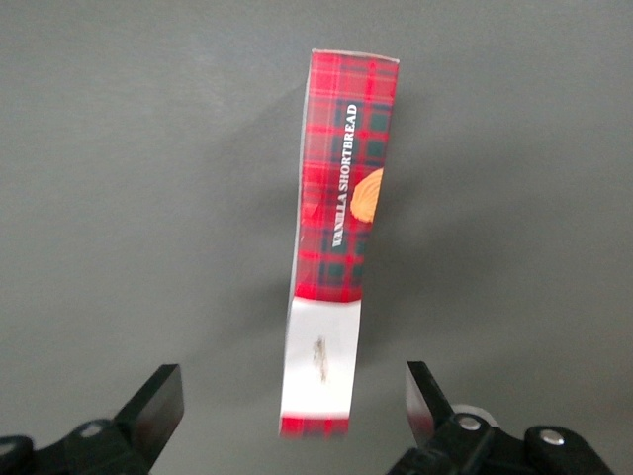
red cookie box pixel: column 336, row 238
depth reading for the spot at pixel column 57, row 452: 101 mm
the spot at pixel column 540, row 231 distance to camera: 303 mm
